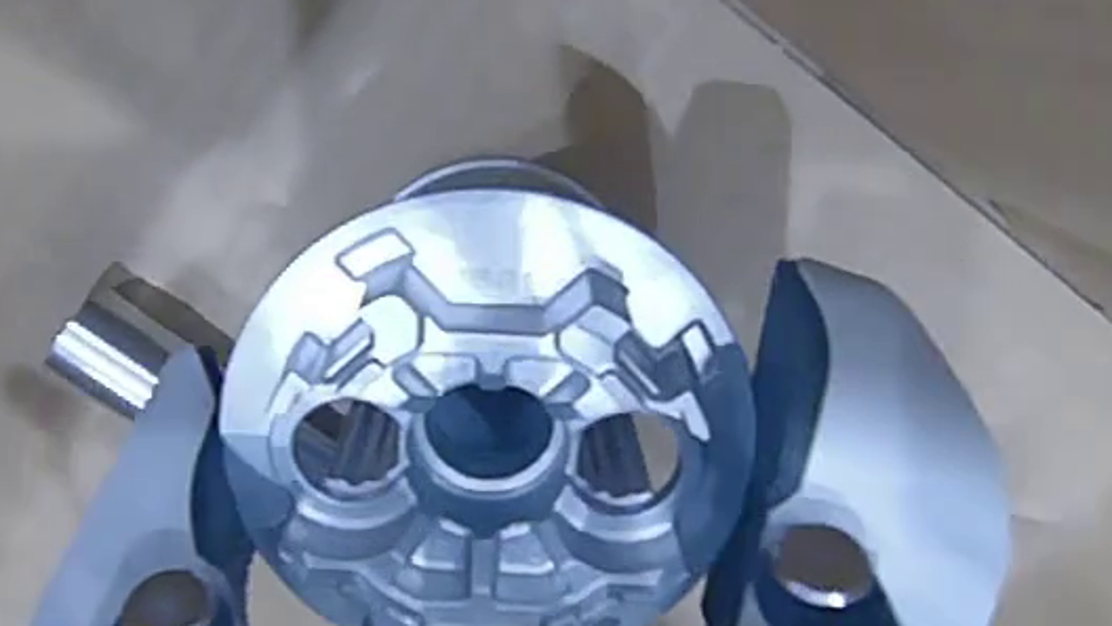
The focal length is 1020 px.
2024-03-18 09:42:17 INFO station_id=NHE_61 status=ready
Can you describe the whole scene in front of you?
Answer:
A round, silver metal part with a central hole, two side holes and raised angular patterns sits between my two gripper fingers. A shiny metal cylindrical piece sticks out behind it on the left. Below is a tan, paper-like surface with shadows on it.
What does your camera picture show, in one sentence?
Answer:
It shows a round metal part with several holes between two gripper fingers, above a tan surface.
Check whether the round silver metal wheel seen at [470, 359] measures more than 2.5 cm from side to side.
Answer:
yes
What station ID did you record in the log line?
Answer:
The station ID in the log line is NHE_61.
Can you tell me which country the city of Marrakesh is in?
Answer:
Marrakesh is in Morocco.
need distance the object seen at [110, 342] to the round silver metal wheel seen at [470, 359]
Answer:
7.5 cm
